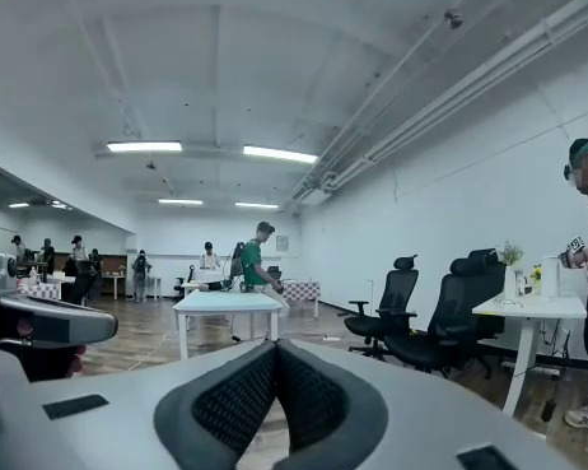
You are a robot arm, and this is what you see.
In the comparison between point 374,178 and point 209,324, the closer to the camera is point 209,324.
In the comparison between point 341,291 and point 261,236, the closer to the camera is point 261,236.
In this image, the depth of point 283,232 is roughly 6.55 metres.
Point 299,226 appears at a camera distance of 6.79 metres.
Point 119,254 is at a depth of 4.52 metres.
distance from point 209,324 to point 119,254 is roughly 4.25 metres
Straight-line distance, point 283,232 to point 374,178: 3.74 metres.
